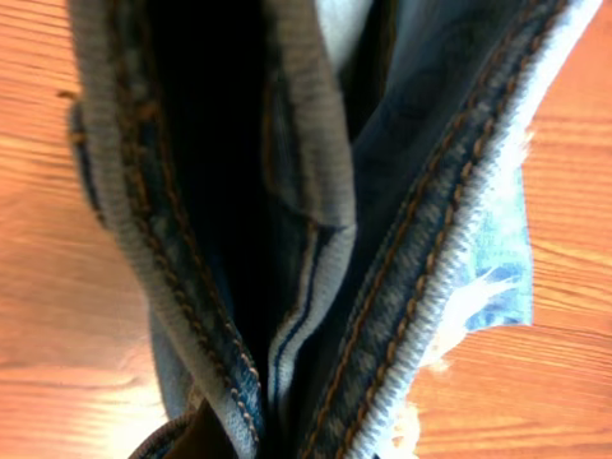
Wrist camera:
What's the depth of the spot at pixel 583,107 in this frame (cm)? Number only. 36.5
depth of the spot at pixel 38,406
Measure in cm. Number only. 29.9
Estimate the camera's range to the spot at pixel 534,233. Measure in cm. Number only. 36.9
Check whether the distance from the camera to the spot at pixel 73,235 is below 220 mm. No
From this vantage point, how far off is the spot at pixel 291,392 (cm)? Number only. 7.0
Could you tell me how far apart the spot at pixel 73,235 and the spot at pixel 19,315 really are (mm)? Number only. 72
